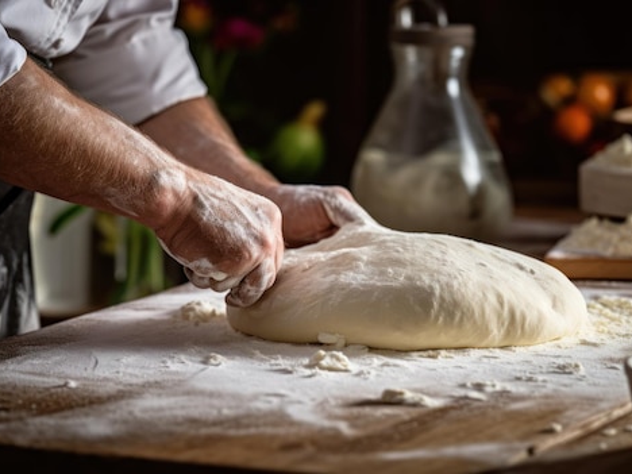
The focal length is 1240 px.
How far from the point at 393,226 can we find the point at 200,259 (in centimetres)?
88

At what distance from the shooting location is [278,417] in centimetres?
125

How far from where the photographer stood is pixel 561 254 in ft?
7.02

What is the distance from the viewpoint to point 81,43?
2.15 meters

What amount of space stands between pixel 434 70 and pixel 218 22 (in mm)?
1562

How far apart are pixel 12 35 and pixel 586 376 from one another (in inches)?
37.0

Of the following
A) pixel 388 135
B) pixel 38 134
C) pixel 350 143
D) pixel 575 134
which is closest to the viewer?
pixel 38 134

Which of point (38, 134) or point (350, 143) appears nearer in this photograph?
point (38, 134)

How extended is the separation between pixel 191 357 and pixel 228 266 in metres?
0.14

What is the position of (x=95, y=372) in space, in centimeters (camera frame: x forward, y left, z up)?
(146, 26, -16)

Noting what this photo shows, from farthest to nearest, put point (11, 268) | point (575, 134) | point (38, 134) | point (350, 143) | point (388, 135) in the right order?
point (350, 143)
point (575, 134)
point (388, 135)
point (11, 268)
point (38, 134)

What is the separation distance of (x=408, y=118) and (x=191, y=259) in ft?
3.13

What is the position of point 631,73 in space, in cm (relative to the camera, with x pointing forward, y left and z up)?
(329, -84, 44)

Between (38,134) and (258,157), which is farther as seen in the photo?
(258,157)

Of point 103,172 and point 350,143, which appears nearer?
point 103,172

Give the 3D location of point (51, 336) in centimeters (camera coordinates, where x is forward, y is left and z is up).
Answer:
(166, 35, -13)

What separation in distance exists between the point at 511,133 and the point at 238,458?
2423 millimetres

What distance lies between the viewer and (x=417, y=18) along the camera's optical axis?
393 centimetres

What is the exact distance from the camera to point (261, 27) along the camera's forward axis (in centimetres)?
384

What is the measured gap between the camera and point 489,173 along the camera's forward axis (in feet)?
7.99

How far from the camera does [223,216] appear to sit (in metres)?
1.60

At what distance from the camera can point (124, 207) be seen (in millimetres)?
1560

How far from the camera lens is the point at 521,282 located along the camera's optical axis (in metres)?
1.64
